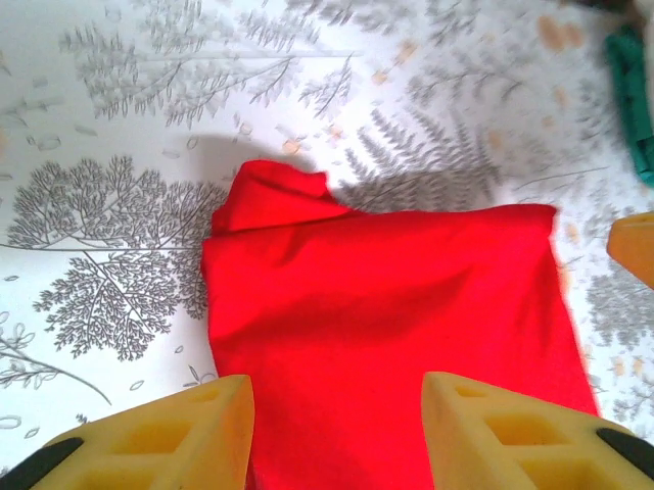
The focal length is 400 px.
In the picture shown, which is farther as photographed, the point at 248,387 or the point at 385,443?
the point at 385,443

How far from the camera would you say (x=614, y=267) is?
353mm

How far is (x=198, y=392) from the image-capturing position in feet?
0.265

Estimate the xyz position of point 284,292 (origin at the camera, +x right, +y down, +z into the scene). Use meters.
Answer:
(-0.021, 0.021, 0.182)

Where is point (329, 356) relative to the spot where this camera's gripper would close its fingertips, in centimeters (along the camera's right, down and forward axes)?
(-0.2, 1.6, 8.5)

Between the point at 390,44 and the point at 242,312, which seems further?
the point at 390,44

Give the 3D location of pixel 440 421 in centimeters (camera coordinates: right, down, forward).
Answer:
(2.2, 3.5, 7.9)

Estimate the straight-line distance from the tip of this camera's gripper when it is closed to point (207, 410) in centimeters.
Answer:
3.2

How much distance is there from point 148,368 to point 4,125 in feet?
0.387

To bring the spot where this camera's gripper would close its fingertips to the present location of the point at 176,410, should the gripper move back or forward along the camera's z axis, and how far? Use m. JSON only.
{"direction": "back", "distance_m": 0.021}

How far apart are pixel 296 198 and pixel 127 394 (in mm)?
114

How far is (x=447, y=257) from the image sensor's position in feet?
0.706

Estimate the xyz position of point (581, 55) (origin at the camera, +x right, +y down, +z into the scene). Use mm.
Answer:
(256, -194, 400)

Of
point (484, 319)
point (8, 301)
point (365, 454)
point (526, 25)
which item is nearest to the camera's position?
point (8, 301)

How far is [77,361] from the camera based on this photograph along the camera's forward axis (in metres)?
0.160

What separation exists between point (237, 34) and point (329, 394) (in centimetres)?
19.8

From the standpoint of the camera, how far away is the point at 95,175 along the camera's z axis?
17.6 centimetres

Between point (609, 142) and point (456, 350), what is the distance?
0.321m

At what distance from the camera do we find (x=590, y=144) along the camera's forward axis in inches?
14.74

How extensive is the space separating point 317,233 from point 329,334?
0.160ft

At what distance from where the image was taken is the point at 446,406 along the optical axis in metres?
0.076

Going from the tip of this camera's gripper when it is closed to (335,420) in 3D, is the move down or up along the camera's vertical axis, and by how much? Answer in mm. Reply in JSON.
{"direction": "down", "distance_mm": 43}

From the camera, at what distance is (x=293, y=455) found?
0.549 feet

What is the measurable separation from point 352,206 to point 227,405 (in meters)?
0.172

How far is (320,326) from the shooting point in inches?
7.20

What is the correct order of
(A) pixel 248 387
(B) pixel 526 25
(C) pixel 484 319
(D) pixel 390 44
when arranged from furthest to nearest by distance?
(B) pixel 526 25 → (D) pixel 390 44 → (C) pixel 484 319 → (A) pixel 248 387
